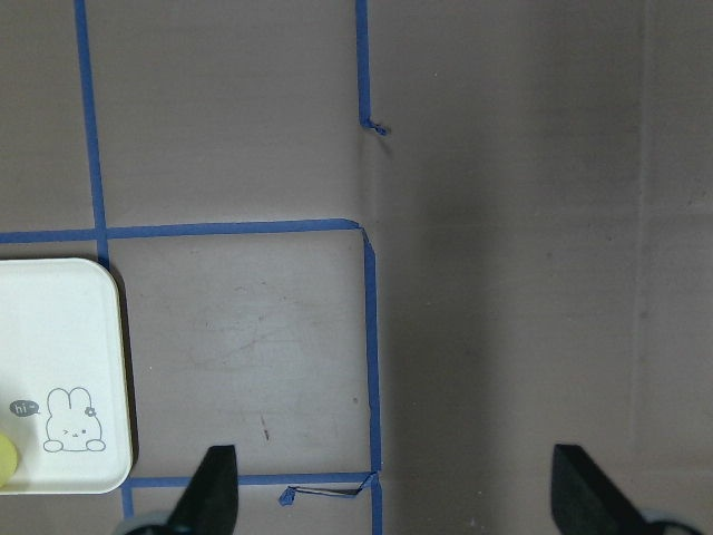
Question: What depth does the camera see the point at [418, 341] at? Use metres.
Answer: 0.473

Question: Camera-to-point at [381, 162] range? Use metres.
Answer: 0.452

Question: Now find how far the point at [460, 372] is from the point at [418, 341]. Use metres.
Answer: 0.049

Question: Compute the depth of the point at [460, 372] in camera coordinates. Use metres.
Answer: 0.476

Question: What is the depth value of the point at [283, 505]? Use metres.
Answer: 0.495

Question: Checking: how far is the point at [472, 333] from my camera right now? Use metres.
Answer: 0.471

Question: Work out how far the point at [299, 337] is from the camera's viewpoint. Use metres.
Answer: 0.474

